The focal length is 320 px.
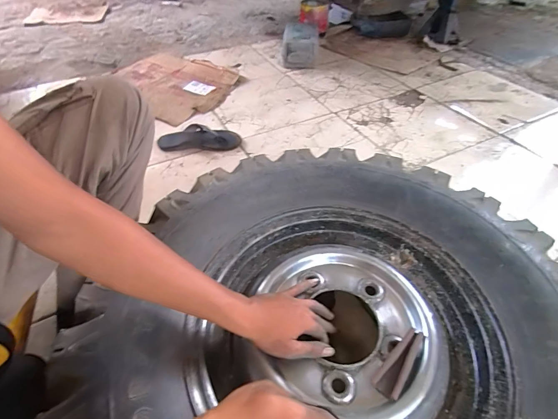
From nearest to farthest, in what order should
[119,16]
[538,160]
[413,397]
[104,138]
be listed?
[413,397], [104,138], [538,160], [119,16]

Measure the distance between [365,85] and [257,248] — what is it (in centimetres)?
99.2

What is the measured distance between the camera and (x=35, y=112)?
0.405 m

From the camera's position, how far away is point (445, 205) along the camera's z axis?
55.7 centimetres

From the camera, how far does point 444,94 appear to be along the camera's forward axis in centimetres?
120.1

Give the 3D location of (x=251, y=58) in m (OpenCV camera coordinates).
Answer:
(-0.127, -0.703, 1.475)

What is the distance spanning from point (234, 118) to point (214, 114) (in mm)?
76

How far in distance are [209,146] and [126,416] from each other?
2.562ft

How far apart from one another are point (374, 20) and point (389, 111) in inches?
25.32

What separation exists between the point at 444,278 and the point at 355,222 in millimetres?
173

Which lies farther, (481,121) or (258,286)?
(481,121)

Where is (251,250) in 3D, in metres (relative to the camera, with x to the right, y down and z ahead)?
(-0.050, 0.073, 0.567)

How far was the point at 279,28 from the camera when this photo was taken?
65.42 inches

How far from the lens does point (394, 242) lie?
1.903 ft

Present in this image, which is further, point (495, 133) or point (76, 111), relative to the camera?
point (495, 133)

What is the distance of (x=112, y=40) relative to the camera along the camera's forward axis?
1517mm

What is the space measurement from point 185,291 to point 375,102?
3.542 feet

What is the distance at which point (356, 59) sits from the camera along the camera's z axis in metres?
1.441

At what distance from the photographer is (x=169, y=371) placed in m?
0.401

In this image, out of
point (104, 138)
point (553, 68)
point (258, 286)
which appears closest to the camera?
point (104, 138)

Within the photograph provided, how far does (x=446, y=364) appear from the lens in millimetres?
425

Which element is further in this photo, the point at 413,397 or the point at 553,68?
the point at 553,68

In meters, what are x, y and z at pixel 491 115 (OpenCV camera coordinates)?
(0.713, -0.316, 1.067)
